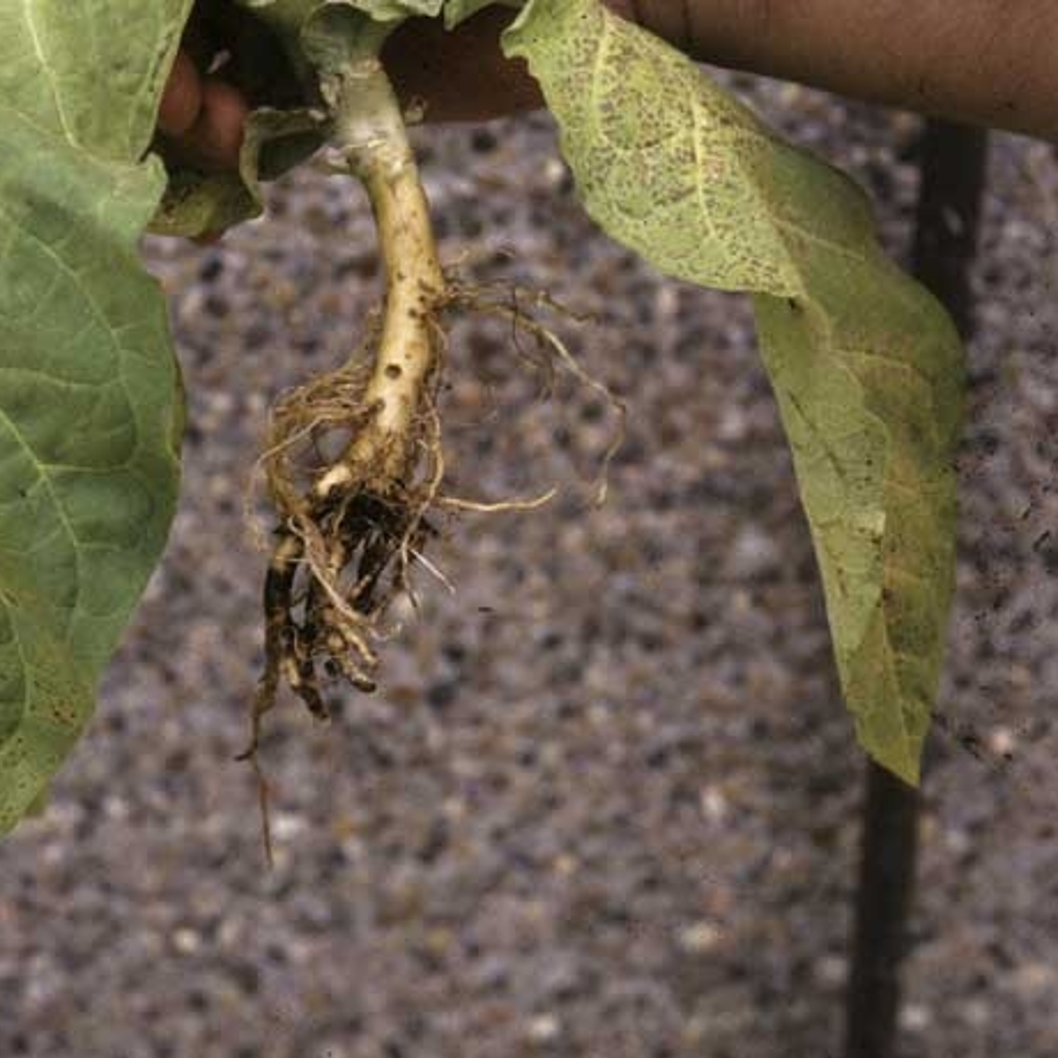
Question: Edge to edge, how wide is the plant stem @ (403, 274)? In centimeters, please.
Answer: 1.2

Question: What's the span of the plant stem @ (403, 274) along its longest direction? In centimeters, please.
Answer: 9.0

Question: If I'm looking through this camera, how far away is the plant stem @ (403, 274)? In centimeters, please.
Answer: 67.3

